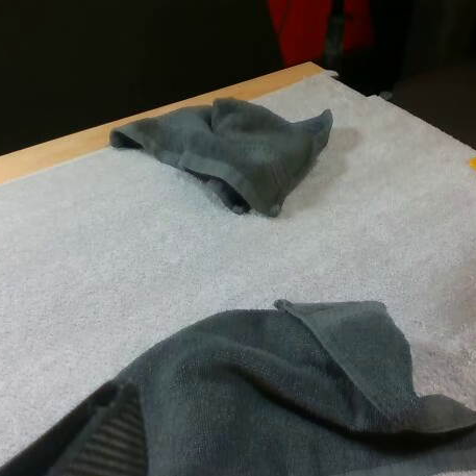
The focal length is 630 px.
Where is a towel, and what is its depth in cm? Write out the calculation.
Position in the image: (252, 155)
Edges: (111, 139), (310, 165)
Apparent size = √((310 - 111)² + (165 - 139)²) = 201 px
Real size ≈ 22.8 cm
Depth = focal length · real size / apparent size = 630 · 22.8 / 201 = 71.5 cm
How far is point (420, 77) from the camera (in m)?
1.14
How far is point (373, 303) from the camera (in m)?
0.53
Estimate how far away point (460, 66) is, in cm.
117.6
